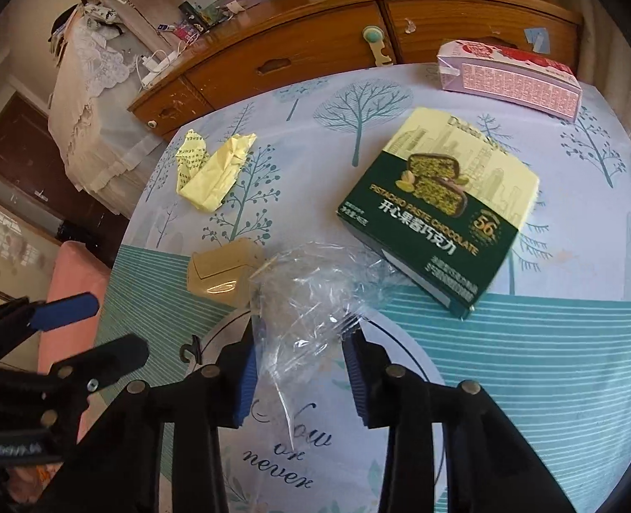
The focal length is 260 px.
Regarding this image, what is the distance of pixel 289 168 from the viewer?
0.715ft

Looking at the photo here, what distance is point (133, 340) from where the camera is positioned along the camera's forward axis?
9.5cm

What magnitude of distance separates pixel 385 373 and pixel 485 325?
79 millimetres

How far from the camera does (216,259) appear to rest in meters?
0.178

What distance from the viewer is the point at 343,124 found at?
213mm

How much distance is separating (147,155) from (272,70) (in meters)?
0.709

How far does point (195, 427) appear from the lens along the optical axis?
50mm

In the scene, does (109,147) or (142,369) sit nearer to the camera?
(142,369)

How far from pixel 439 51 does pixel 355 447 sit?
0.984 feet

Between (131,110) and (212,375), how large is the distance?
953 millimetres

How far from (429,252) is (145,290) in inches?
11.18

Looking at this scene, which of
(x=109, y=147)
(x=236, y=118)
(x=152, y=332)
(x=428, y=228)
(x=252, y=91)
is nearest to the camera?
(x=428, y=228)

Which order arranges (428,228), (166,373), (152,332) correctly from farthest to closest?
(152,332)
(166,373)
(428,228)

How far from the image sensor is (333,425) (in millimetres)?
127

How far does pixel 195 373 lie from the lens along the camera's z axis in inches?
2.86

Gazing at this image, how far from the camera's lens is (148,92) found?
52.1 centimetres

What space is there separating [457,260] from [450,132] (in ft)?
0.260

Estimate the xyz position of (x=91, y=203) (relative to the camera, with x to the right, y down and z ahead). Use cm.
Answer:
(-255.5, -59.4, 207.8)

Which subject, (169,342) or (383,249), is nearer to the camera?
(383,249)

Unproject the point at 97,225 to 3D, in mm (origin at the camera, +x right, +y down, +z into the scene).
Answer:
(-2519, -349, 2199)

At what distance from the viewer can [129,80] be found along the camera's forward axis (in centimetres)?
60.8

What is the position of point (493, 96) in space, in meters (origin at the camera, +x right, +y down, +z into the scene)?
(0.160, -0.138, 0.154)

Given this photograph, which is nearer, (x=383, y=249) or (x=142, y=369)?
(x=383, y=249)
